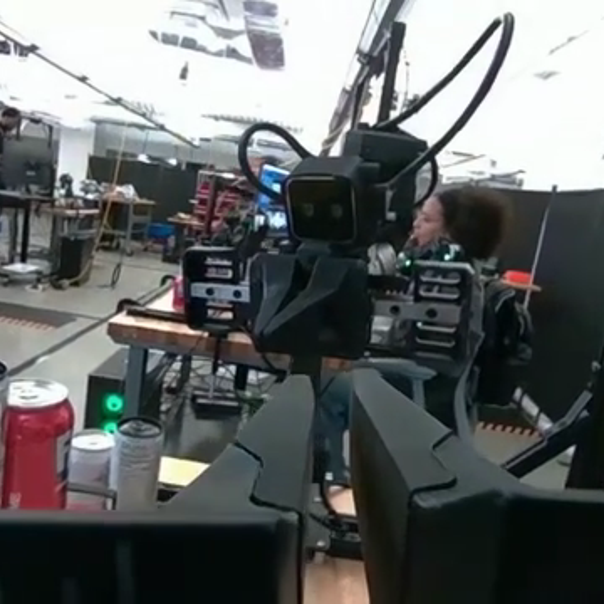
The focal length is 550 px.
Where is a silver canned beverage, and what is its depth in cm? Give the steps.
Position in the image: (140, 435)
Edges: (111, 461), (159, 466)
Apparent size = √((159 − 111)² + (466 − 461)²) = 48 px
Real size ≈ 5.4 cm
Distance from the camera = focal length × real size ÷ apparent size = 550 × 5.4 ÷ 48 = 61.9 cm
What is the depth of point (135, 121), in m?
5.37
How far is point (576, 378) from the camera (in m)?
3.37
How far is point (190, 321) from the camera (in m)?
0.39
